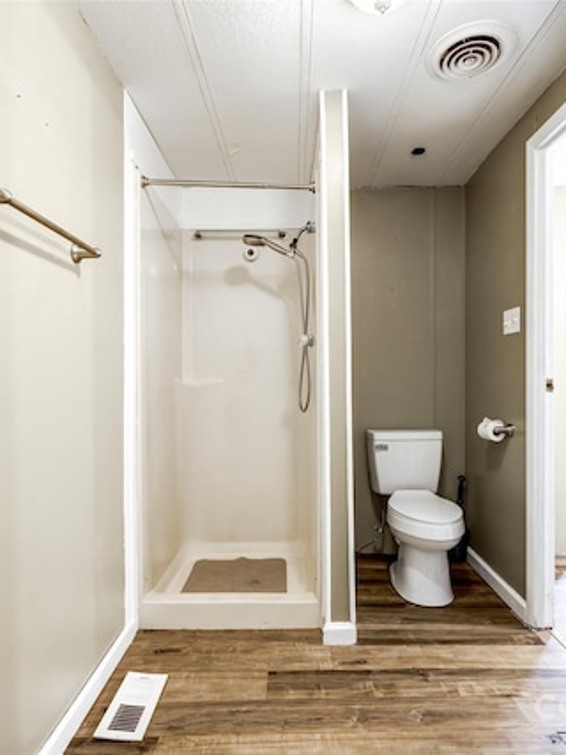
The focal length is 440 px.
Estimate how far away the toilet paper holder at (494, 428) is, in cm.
210.5
